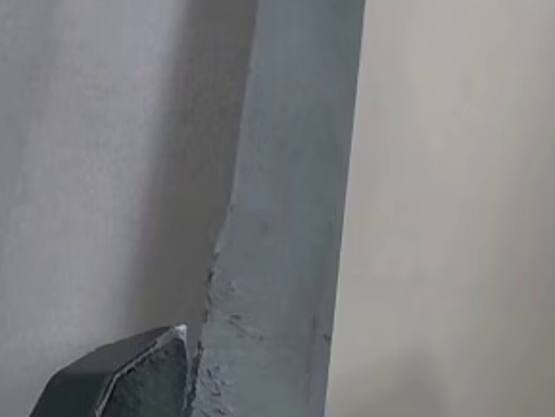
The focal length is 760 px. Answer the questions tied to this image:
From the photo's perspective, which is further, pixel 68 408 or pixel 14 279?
pixel 14 279

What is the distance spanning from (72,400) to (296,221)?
0.180ft

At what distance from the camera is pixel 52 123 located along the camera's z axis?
149mm

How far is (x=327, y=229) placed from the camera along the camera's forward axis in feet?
0.408

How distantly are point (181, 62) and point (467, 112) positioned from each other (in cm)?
5.8

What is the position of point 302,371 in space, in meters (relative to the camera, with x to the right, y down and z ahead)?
(0.004, 0.026, 0.115)

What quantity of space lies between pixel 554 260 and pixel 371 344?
4.0cm

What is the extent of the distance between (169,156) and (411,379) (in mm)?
62

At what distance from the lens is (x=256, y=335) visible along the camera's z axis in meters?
0.113

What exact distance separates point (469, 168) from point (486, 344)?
0.118 feet

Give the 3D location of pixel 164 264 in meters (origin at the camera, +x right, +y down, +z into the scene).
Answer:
(-0.020, 0.010, 0.136)

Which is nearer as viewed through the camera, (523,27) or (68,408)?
(68,408)

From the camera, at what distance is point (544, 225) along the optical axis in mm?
144

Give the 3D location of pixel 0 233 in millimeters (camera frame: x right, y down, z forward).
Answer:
(-49, 5, 139)

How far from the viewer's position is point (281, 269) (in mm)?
118

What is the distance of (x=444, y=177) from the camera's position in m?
0.148

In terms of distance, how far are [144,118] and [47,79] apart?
0.83 inches

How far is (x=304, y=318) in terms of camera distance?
11.7 cm

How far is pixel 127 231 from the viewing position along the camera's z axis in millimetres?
140

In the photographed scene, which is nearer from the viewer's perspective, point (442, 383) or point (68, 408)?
point (68, 408)

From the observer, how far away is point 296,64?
131 mm
